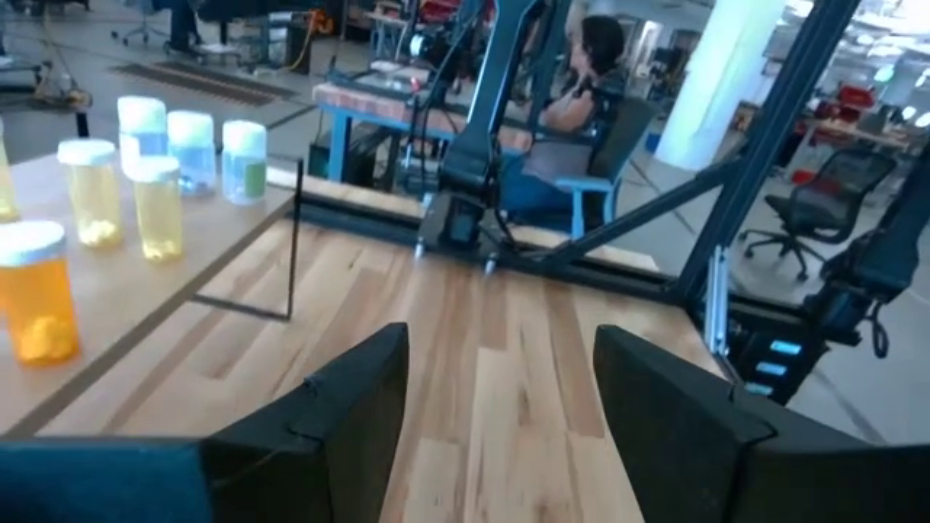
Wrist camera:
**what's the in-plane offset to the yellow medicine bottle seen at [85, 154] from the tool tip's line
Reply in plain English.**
Aligning the claw with the yellow medicine bottle seen at [85, 154] in the end effector's frame takes 23.8 centimetres left and 2.3 centimetres up.

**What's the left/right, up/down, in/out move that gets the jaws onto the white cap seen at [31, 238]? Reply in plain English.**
For the jaws to reach the white cap seen at [31, 238], they need to travel 19.0 centimetres left, 0.0 centimetres up and 8.6 centimetres forward.

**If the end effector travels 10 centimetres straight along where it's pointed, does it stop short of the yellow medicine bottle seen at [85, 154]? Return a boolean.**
true

